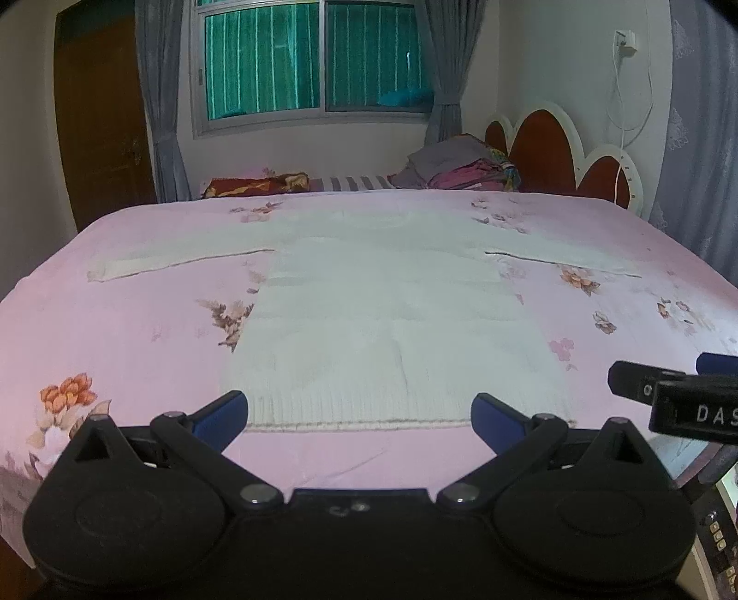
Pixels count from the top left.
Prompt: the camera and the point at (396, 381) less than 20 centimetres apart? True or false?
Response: False.

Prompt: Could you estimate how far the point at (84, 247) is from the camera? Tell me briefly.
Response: I'd say 60.9 centimetres.

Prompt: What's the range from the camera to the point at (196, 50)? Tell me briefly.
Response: Depth: 154.8 centimetres.

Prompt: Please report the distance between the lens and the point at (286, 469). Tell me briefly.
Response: Depth: 25.2 centimetres.

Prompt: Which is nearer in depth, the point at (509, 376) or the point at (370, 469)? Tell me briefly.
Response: The point at (370, 469) is nearer the lens.

